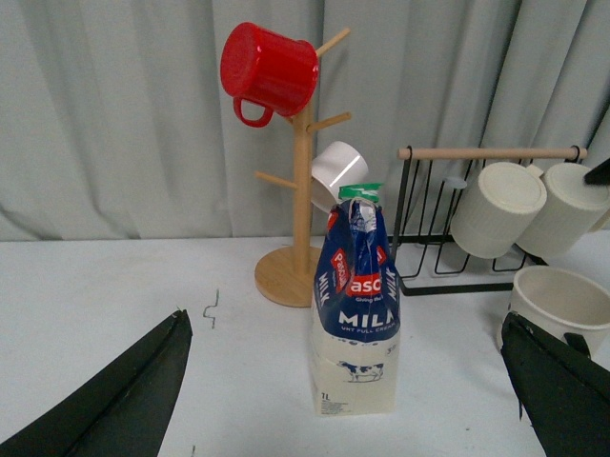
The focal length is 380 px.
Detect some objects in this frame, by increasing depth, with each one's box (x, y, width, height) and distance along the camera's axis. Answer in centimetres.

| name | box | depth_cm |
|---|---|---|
| blue and white milk carton | [310, 185, 90, 231] | 29.4 |
| red mug | [220, 22, 99, 106] | 33.3 |
| white mug | [517, 163, 93, 94] | 41.1 |
| white mug | [451, 162, 95, 97] | 41.4 |
| white mug | [508, 266, 102, 89] | 41.6 |
| white mug | [312, 141, 56, 71] | 46.1 |
| wooden mug tree | [254, 29, 97, 279] | 50.7 |
| black dish rack | [390, 146, 196, 150] | 60.7 |

